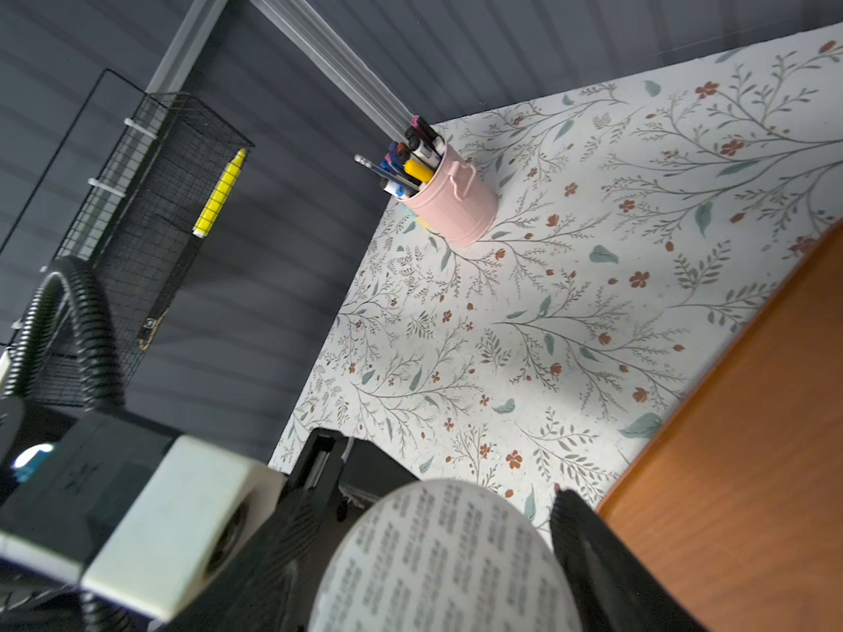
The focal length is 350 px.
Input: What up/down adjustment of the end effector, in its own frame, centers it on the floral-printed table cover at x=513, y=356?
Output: down 131 mm
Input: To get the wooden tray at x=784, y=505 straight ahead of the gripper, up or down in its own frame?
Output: down
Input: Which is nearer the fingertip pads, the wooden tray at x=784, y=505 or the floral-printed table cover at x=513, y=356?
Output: wooden tray
